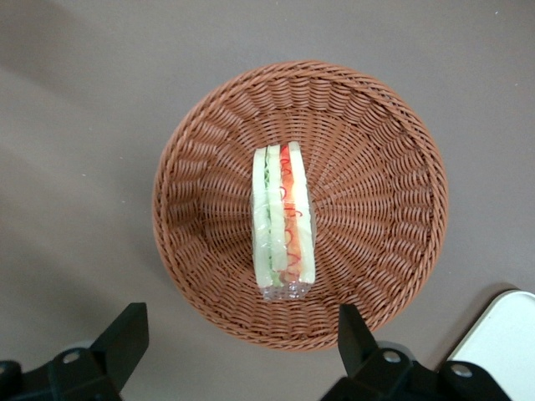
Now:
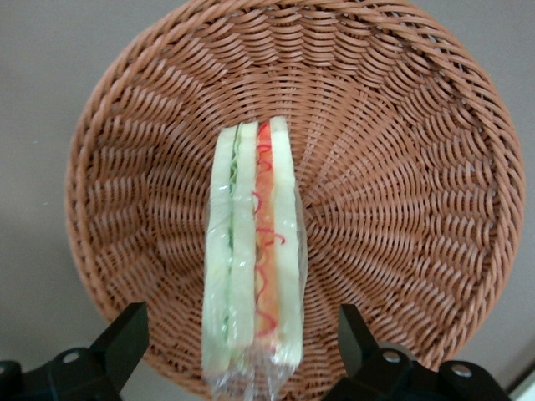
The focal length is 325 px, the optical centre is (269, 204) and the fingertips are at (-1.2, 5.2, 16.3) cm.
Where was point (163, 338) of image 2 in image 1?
[210, 295]
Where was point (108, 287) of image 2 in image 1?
[175, 256]
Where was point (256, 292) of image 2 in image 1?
[286, 242]
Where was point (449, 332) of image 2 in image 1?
[407, 284]
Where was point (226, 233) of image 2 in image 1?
[266, 210]
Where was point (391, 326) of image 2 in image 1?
[370, 287]
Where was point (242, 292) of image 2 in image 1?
[278, 243]
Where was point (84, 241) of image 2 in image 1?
[164, 221]
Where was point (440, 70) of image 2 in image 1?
[393, 114]
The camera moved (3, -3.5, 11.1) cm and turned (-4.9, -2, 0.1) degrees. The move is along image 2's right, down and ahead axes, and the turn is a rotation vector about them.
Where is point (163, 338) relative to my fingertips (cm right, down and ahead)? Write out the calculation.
Same point in image 1: (210, 295)
Lens distortion: small
Corrected for the turn = (210, 295) rotated by (4.9, 2, -0.1) degrees = (223, 265)
Parallax in y = 265 - 338 = -73 px
Pixels from centre = 265 - 204 = 61 px
Depth = (focal length × move down - pixels from centre × move ahead) / parallax = (325 × (-3.5) - 61 × 11.1) / (-73) = (-1137.5 - 677.1) / (-73) = -1814.6 / (-73) = 24.9 cm
Right of the camera = (x - centre x) × depth / focal length = (163 - 269) × 24.9 / 325 = -8.1 cm
Down from the camera = (y - centre y) × depth / focal length = (338 - 204) × 24.9 / 325 = 10.3 cm
From the fingertips = (right, down, depth) - fingertips = (-8.1, 10.3, 24.9) - (-1.2, 5.2, 16.3) = (-6.9, 5.1, 8.6) cm
Is that point where the fingertips would close? no
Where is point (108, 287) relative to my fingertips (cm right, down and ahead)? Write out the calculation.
Same point in image 1: (175, 256)
Lens distortion: small
Corrected for the turn = (175, 256) rotated by (4.9, 2, -0.1) degrees = (188, 228)
Parallax in x = 188 - 108 = 80 px
Pixels from centre = 188 - 269 = -81 px
Depth = (focal length × move right - pixels from centre × move ahead) / parallax = (325 × 3 - (-81) × 11.1) / 80 = (975 - (-899.1)) / 80 = 1874.1 / 80 = 23.4 cm
Right of the camera = (x - centre x) × depth / focal length = (108 - 269) × 23.4 / 325 = -11.6 cm
Down from the camera = (y - centre y) × depth / focal length = (287 - 204) × 23.4 / 325 = 6.0 cm
From the fingertips = (right, down, depth) - fingertips = (-11.6, 6.0, 23.4) - (-1.2, 5.2, 16.3) = (-10.4, 0.8, 7.1) cm
Is that point where the fingertips would close? no
